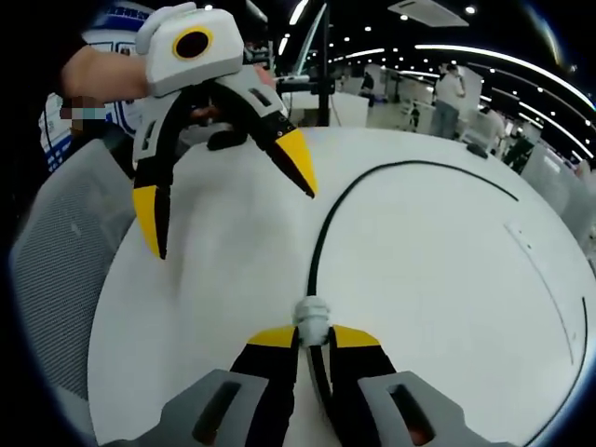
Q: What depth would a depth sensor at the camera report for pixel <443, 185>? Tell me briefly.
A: About 267 millimeters.
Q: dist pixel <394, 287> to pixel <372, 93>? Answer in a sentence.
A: That's roughly 6034 millimeters.
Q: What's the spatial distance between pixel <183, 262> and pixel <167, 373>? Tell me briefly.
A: roughly 107 millimeters
